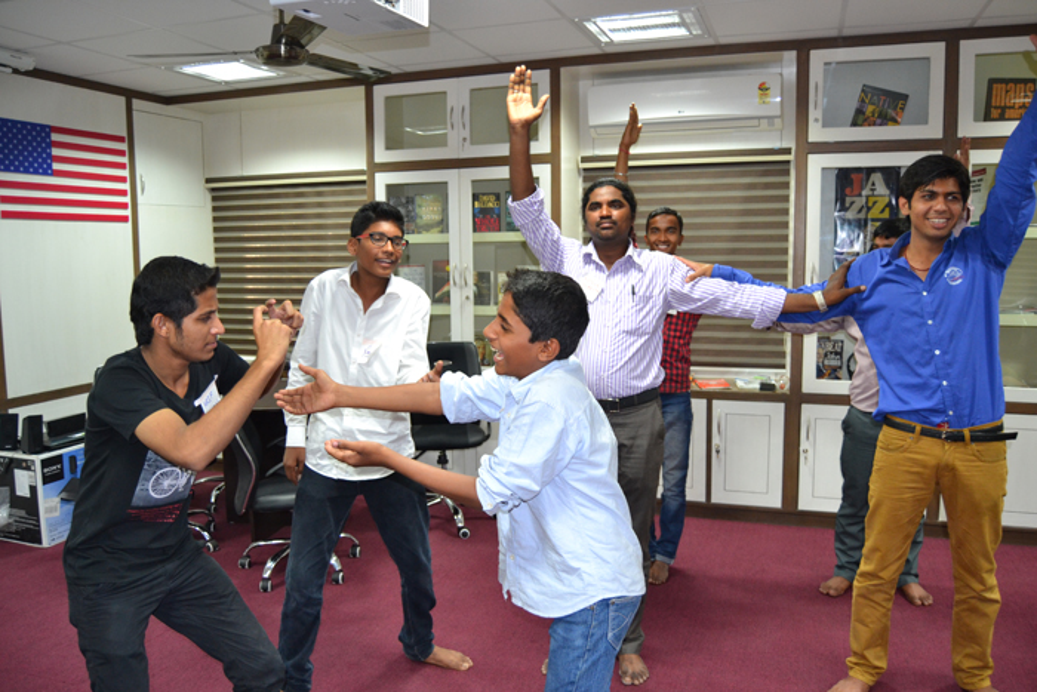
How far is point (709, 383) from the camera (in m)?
4.438
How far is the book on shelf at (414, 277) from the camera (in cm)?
492.2
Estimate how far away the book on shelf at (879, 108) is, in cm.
398.4
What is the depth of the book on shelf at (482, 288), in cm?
480.1
